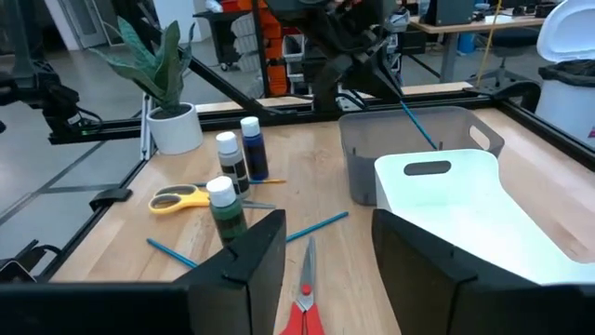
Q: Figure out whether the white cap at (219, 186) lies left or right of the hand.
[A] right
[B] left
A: B
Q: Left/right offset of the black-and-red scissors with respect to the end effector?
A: left by 5 millimeters
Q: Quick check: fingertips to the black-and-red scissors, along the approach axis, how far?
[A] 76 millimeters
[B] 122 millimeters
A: B
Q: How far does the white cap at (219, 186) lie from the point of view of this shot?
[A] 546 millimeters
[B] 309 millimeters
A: B
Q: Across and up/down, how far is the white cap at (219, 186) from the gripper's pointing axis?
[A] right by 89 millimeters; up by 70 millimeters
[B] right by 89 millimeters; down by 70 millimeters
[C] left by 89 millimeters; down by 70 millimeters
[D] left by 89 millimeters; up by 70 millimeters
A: C
